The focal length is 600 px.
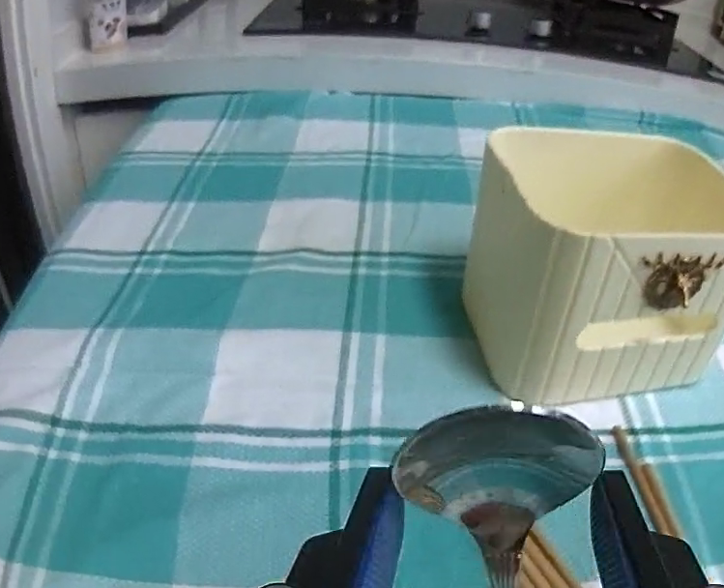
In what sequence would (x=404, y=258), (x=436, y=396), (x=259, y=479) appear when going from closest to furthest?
1. (x=259, y=479)
2. (x=436, y=396)
3. (x=404, y=258)

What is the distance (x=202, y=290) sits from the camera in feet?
1.370

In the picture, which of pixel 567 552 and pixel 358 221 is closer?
pixel 567 552

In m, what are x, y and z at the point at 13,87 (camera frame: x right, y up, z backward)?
(-0.446, 0.255, -0.620)

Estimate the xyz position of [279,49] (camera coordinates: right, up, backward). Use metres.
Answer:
(-0.112, 0.299, -0.694)

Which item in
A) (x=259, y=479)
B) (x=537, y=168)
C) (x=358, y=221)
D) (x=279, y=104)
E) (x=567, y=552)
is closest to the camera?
(x=567, y=552)

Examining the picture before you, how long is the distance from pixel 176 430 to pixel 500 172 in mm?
230

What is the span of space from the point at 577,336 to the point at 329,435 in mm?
145

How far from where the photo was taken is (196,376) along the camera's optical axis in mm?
353

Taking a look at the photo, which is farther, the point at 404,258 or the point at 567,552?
the point at 404,258

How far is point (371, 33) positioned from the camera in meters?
0.746

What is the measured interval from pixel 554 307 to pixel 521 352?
3.9 centimetres

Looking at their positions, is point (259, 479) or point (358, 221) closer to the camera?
point (259, 479)

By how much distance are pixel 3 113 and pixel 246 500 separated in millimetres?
628

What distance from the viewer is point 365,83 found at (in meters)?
0.692

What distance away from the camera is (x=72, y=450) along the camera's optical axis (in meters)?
0.307

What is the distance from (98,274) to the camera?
433 mm

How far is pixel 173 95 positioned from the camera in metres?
0.702

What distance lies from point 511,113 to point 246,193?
13.41 inches

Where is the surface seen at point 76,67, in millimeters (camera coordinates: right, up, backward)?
(-383, 291, -675)

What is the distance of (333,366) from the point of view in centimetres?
36.1

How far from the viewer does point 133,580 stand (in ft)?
0.819

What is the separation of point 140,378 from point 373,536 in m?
0.295
